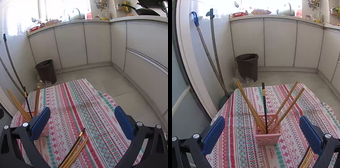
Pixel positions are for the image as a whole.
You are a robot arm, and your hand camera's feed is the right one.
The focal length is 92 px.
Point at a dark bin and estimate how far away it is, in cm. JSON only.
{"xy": [247, 65], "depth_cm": 89.4}
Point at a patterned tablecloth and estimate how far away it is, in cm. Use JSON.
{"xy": [247, 157], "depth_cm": 24.5}
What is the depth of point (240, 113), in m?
0.399
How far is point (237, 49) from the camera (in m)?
1.046
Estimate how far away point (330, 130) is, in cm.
29.4
